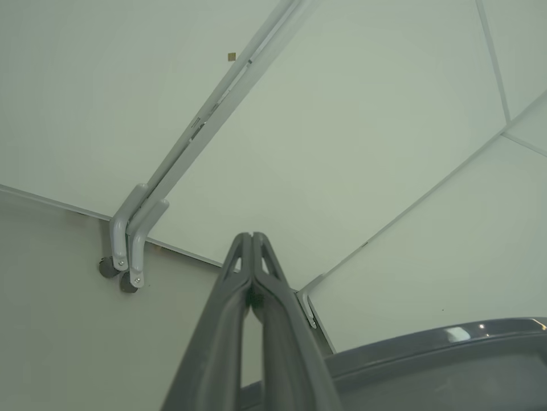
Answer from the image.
true distance the surface at (x=420, y=36) to the grey bracket at pixel (x=119, y=236): 95 cm
real distance the surface at (x=372, y=269) to the surface at (x=163, y=330): 78 cm
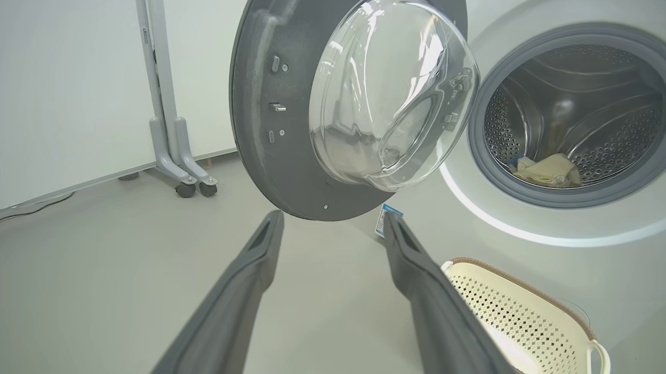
true distance the surface at (x=457, y=10) to the door at pixel (x=364, y=102): 24 cm
real distance the surface at (x=53, y=240) to the surface at (x=570, y=352): 120 cm
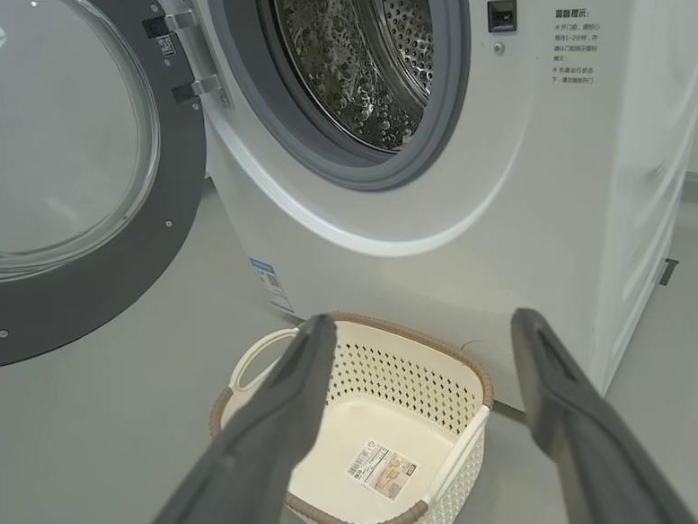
true distance the surface at (x=287, y=226) to the surface at (x=561, y=195): 40 cm
real distance the surface at (x=62, y=457) to the surface at (x=369, y=138): 63 cm
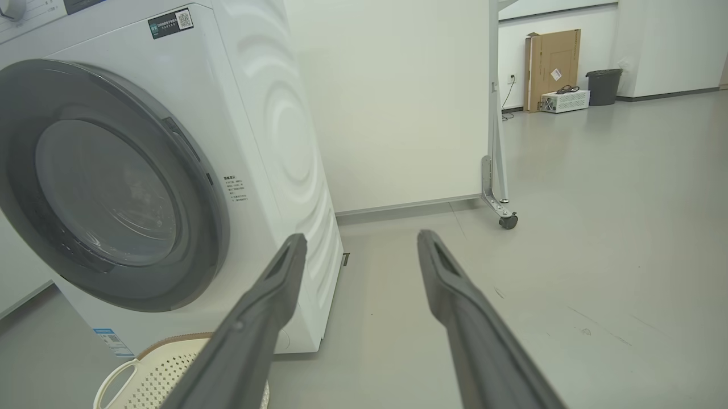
true distance the cardboard box at pixel (x=555, y=69) to the basket at pixel (x=165, y=369): 309 cm
real distance the surface at (x=420, y=157) to the dark bin at pixel (x=603, y=85): 254 cm
